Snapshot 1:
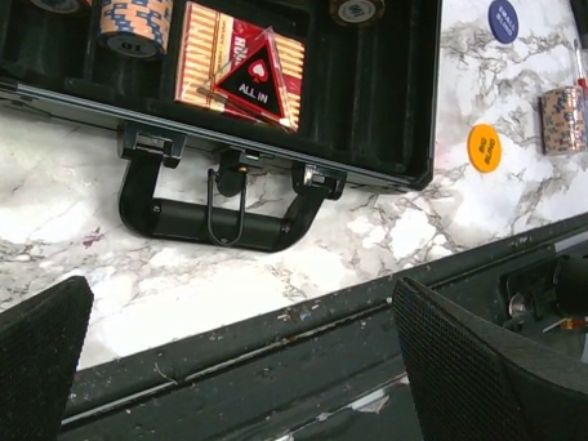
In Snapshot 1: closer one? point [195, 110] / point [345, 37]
point [195, 110]
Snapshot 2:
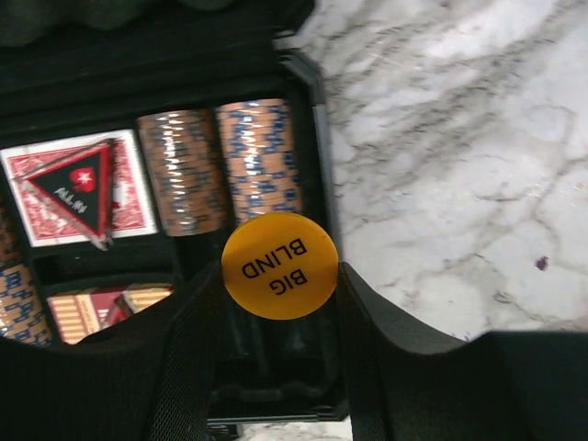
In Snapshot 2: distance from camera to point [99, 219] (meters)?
0.220
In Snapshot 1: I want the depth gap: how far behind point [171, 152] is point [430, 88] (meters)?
0.120
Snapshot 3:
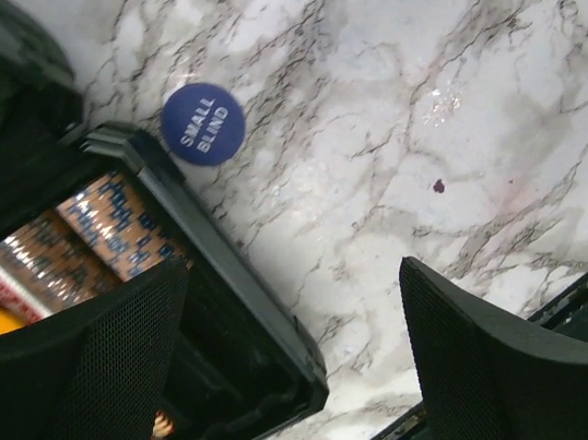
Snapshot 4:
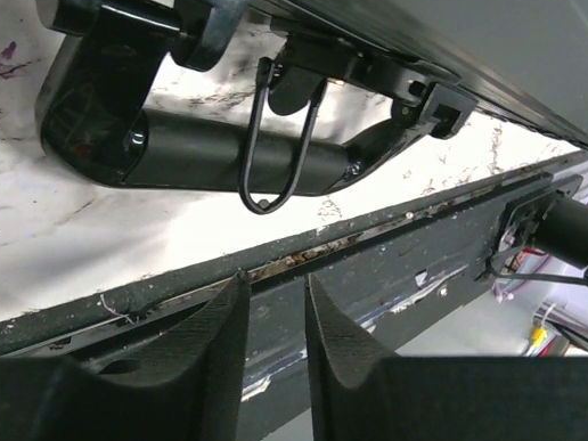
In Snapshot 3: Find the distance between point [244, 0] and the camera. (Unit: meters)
0.227
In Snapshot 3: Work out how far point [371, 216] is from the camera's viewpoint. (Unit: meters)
0.283
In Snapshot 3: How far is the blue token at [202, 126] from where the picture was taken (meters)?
0.248
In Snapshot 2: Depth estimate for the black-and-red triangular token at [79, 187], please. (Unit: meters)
0.216
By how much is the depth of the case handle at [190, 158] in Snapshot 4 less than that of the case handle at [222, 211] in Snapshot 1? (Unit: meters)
0.197
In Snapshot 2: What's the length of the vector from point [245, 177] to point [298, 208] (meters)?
0.034
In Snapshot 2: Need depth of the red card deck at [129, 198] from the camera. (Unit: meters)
0.222
